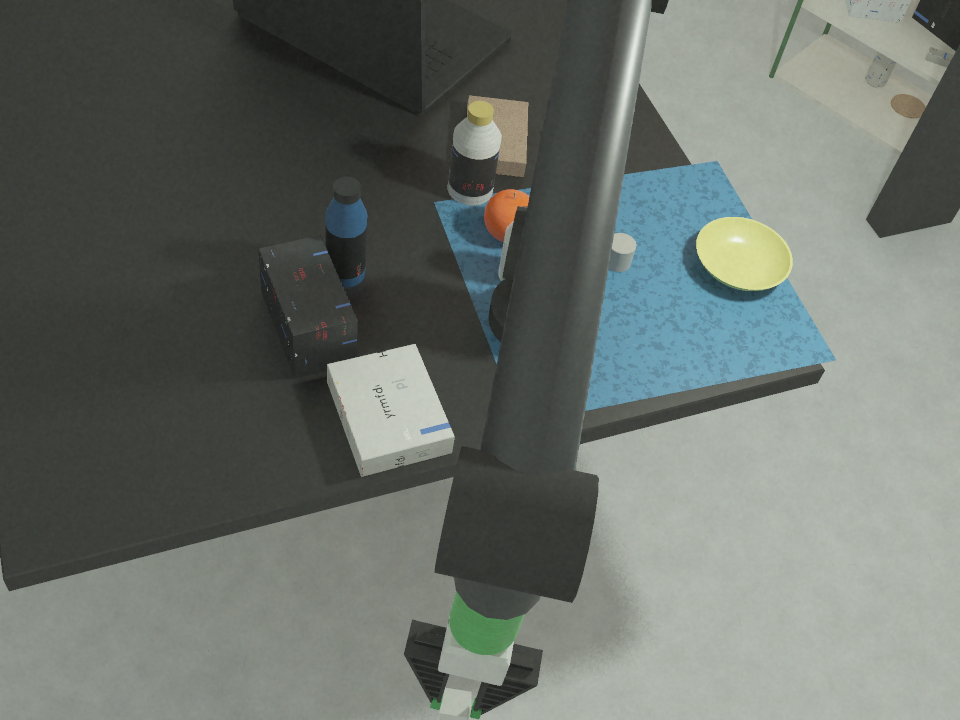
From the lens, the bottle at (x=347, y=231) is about 1.26 metres away.
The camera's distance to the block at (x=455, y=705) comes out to 0.92 metres.
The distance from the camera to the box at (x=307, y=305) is 1.21 metres.
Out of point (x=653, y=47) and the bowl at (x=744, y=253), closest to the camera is the bowl at (x=744, y=253).
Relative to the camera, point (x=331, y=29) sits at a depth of 1.50 metres.
